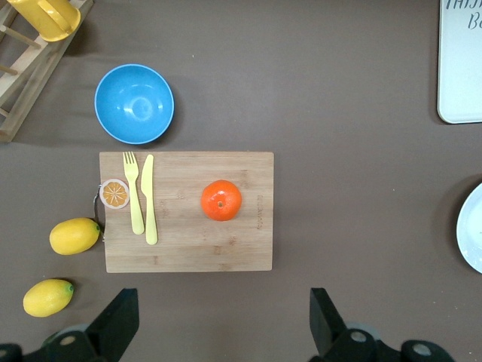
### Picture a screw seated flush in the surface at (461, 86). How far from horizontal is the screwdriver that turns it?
approx. 89 degrees

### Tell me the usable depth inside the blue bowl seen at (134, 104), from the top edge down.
approx. 4.1 centimetres

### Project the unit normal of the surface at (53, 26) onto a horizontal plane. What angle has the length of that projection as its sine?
approx. 61 degrees

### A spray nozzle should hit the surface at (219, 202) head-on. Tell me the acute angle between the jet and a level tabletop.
approx. 81 degrees

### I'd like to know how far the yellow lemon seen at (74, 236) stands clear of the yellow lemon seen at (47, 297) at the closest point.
approx. 6.2 centimetres

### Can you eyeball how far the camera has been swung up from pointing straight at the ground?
approx. 7 degrees

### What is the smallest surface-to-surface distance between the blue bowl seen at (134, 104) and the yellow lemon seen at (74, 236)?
approx. 16.0 centimetres

